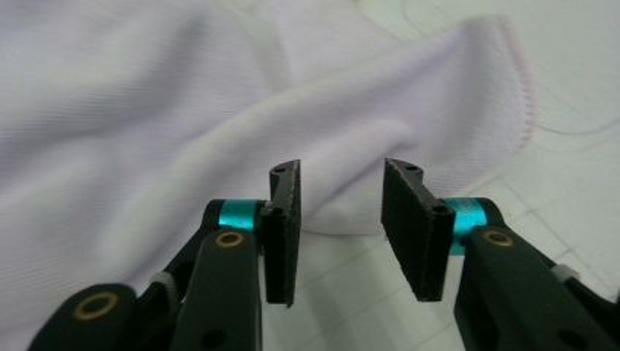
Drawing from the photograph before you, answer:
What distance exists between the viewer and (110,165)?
0.524 ft

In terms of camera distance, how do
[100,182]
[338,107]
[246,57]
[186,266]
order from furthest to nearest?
[246,57]
[100,182]
[338,107]
[186,266]

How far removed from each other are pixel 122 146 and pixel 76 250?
5.5 centimetres

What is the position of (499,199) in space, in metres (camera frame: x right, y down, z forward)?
(0.079, 0.010, 0.132)

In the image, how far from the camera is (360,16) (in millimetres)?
193

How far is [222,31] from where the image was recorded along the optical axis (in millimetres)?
183

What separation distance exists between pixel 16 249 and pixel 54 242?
0.057 feet

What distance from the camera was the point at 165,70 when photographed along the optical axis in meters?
0.177

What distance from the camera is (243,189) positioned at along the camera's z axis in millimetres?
139

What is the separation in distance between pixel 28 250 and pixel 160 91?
0.319ft

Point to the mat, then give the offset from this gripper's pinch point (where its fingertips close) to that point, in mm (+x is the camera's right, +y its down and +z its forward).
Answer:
(571, 95), offset (118, -45, 41)

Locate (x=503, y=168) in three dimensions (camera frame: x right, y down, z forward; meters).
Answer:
(0.085, -0.003, 0.138)

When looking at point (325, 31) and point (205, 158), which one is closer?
point (205, 158)

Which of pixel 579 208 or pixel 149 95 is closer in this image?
pixel 579 208

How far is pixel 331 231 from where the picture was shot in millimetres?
132

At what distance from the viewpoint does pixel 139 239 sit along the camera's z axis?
13.1 centimetres

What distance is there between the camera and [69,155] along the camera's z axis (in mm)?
164

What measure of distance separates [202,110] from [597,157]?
0.616ft
